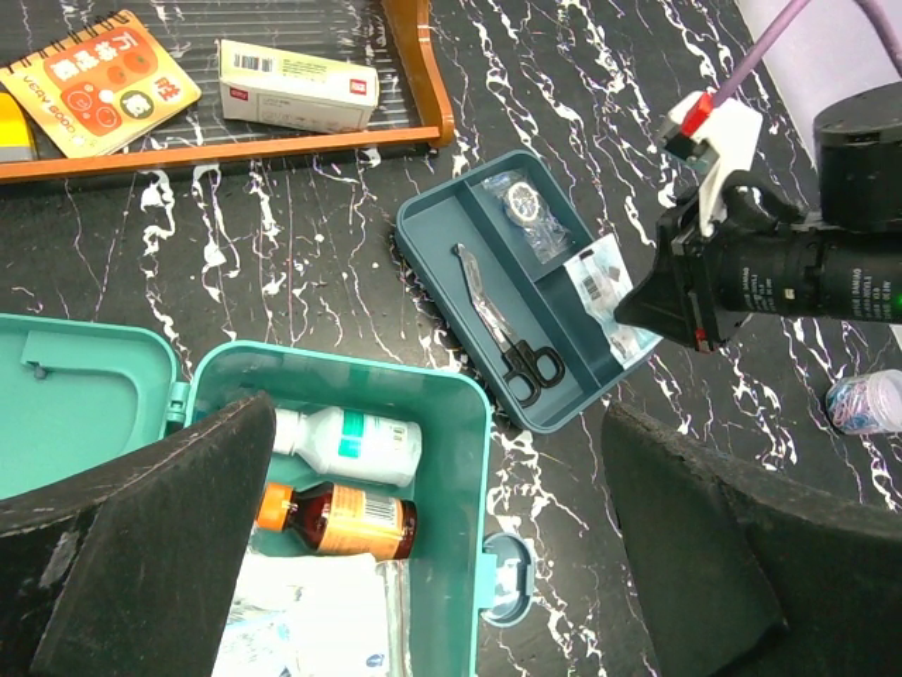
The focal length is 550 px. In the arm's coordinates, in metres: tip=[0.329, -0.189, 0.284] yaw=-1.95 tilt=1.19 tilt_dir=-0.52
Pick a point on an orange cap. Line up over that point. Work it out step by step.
Orange cap: pixel (276, 499)
Where the gripper would land: (321, 468)
Error right in the image ~ -0.025 m
Error up in the image ~ -0.020 m
Image right, in the arm's axes = (cos(yaw), sin(yaw)) = (cos(-1.95), sin(-1.95)) = (-0.370, -0.929)
Image up, in the arm's axes = (-sin(yaw), cos(yaw)) = (0.929, -0.370)
Move = error right * image right + error up * image up = -0.025 * (-0.370, -0.929) + (-0.020) * (0.929, -0.370) = (-0.009, 0.031) m
Target = tip + move = (0.329, -0.189) + (-0.009, 0.031) = (0.320, -0.158) m
Length of the move = sqrt((-0.009)**2 + 0.031**2) = 0.032 m
Lined up before the move (within 0.02 m)? 0.032 >= 0.02, so no
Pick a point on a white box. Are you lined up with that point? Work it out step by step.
White box: pixel (271, 85)
Where the gripper would land: (321, 468)
Error right in the image ~ -0.058 m
Error up in the image ~ 0.263 m
Image right, in the arm's axes = (cos(yaw), sin(yaw)) = (cos(-1.95), sin(-1.95)) = (-0.370, -0.929)
Image up, in the arm's axes = (-sin(yaw), cos(yaw)) = (0.929, -0.370)
Move = error right * image right + error up * image up = -0.058 * (-0.370, -0.929) + 0.263 * (0.929, -0.370) = (0.266, -0.043) m
Target = tip + move = (0.329, -0.189) + (0.266, -0.043) = (0.595, -0.232) m
Length of the move = sqrt(0.266**2 + (-0.043)**2) = 0.269 m
Lined up (within 0.02 m)? 0.269 >= 0.02, so no
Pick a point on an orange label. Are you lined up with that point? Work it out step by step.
Orange label: pixel (364, 521)
Where the gripper would land: (321, 468)
Error right in the image ~ 0.028 m
Error up in the image ~ -0.032 m
Image right, in the arm's axes = (cos(yaw), sin(yaw)) = (cos(-1.95), sin(-1.95)) = (-0.370, -0.929)
Image up, in the arm's axes = (-sin(yaw), cos(yaw)) = (0.929, -0.370)
Move = error right * image right + error up * image up = 0.028 * (-0.370, -0.929) + (-0.032) * (0.929, -0.370) = (-0.040, -0.014) m
Target = tip + move = (0.329, -0.189) + (-0.040, -0.014) = (0.289, -0.203) m
Length of the move = sqrt((-0.040)**2 + (-0.014)**2) = 0.042 m
Lined up (within 0.02 m)? 0.042 >= 0.02, so no
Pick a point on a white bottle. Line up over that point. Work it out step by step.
White bottle: pixel (346, 443)
Where the gripper would land: (321, 468)
Error right in the image ~ 0.014 m
Error up in the image ~ 0.016 m
Image right, in the arm's axes = (cos(yaw), sin(yaw)) = (cos(-1.95), sin(-1.95)) = (-0.370, -0.929)
Image up, in the arm's axes = (-sin(yaw), cos(yaw)) = (0.929, -0.370)
Move = error right * image right + error up * image up = 0.014 * (-0.370, -0.929) + 0.016 * (0.929, -0.370) = (0.010, -0.019) m
Target = tip + move = (0.329, -0.189) + (0.010, -0.019) = (0.339, -0.208) m
Length of the move = sqrt(0.010**2 + (-0.019)**2) = 0.021 m
Lined up before the move (within 0.02 m)? 0.021 >= 0.02, so no
